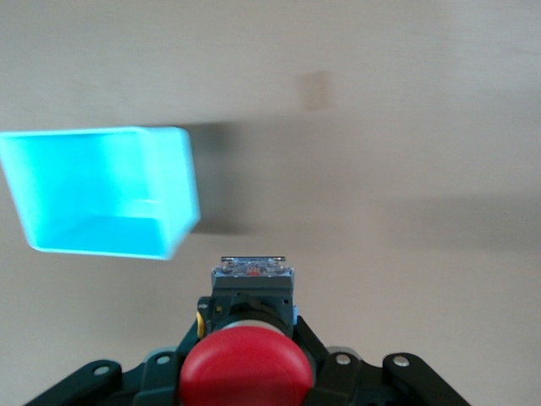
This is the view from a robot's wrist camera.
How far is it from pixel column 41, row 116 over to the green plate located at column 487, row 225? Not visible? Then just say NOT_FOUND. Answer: NOT_FOUND
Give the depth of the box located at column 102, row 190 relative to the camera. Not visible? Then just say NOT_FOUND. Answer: approx. 35.4cm
